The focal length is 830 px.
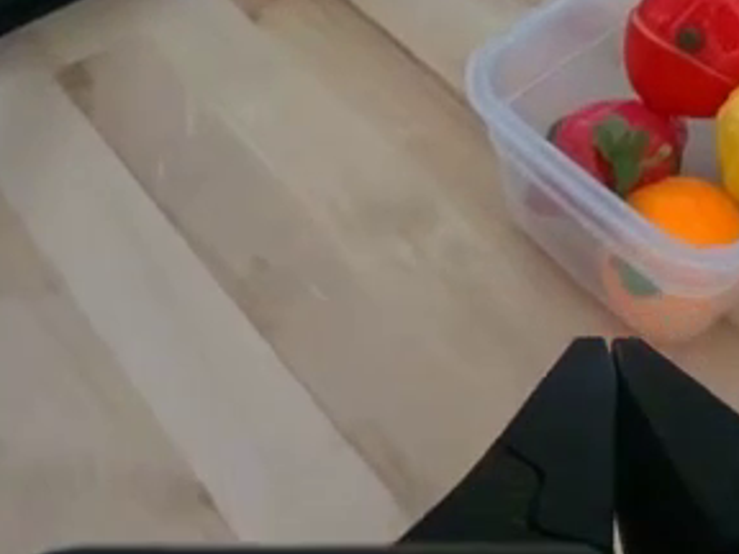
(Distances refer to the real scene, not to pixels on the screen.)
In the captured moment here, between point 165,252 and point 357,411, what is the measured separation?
112 mm

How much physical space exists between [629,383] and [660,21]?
0.235 meters

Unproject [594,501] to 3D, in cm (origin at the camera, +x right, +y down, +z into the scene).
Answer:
(1.7, 1.7, 6.3)

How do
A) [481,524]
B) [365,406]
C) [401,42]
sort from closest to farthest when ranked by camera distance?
[481,524]
[365,406]
[401,42]

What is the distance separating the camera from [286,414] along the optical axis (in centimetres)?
31.6

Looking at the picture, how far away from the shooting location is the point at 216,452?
0.313 m

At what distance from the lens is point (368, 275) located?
13.48 inches

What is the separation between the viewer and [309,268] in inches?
13.76

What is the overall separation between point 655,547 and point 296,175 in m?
0.309

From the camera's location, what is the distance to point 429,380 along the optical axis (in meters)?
0.313

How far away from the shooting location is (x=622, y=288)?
0.276 m

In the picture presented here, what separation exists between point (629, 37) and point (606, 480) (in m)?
0.265

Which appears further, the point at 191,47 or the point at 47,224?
the point at 191,47

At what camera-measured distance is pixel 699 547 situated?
0.068 metres

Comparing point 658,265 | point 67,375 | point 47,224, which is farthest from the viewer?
point 47,224

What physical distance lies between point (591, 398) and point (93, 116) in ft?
1.226

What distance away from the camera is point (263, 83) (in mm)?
411

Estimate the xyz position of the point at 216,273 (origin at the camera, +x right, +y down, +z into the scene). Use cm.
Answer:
(-5.9, -0.2, 35.5)

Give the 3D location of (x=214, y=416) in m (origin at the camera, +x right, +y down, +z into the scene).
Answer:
(-0.054, 0.050, 0.321)

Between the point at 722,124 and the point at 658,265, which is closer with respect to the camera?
the point at 658,265

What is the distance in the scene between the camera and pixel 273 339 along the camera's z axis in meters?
0.334

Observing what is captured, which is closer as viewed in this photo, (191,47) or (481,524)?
(481,524)

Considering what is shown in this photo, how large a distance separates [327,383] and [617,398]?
241mm
